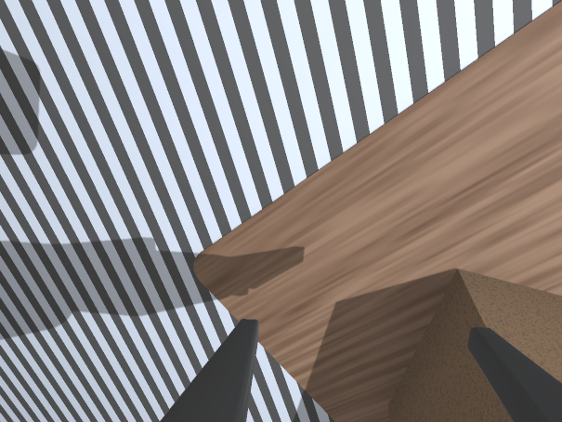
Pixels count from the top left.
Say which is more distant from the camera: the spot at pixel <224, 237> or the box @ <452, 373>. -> the spot at pixel <224, 237>
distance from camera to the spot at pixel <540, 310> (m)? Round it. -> 0.18 m
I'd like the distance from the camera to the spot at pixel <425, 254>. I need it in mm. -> 198 mm
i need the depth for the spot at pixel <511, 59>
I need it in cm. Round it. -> 15 cm
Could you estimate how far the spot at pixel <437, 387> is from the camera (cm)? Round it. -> 19 cm
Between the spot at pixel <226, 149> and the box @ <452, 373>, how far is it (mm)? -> 153 mm
